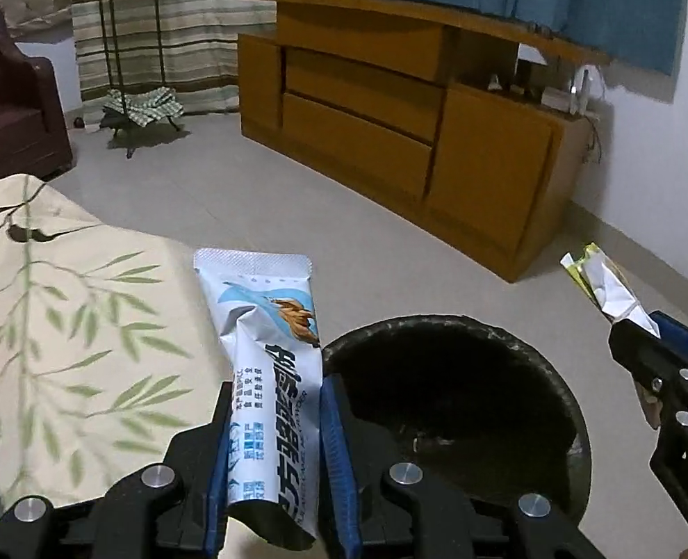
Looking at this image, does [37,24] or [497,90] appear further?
[37,24]

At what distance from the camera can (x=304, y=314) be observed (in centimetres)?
13.2

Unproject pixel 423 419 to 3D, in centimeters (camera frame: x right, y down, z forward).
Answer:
(8.6, 14.4, 42.4)

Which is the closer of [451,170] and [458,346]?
[458,346]

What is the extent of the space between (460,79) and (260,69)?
0.851m

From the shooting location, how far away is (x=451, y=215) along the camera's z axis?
1.254m

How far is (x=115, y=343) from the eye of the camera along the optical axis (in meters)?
0.185

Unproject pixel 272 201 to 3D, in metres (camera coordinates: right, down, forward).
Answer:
(-0.243, -0.266, 1.433)

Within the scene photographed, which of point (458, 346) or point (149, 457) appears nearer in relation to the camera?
point (149, 457)

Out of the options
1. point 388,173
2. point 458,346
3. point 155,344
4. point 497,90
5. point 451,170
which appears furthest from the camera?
point 388,173

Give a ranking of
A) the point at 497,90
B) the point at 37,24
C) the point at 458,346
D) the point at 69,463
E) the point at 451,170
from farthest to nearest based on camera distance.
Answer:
the point at 37,24 > the point at 451,170 > the point at 497,90 > the point at 458,346 > the point at 69,463

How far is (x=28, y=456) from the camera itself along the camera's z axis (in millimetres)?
133

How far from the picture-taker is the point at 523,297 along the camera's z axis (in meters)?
1.170

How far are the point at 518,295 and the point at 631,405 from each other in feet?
1.521

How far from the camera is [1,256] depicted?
23.8cm

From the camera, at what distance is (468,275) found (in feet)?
3.996

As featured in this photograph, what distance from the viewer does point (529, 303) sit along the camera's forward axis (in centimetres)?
115.2

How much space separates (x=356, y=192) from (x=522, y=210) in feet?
2.094

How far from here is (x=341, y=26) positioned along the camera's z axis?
115.2cm

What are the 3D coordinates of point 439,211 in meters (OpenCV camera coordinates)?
(0.297, -0.207, 1.283)

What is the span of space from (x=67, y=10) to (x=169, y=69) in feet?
2.369

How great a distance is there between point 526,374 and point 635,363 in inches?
8.62

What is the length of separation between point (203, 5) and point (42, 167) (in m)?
1.084
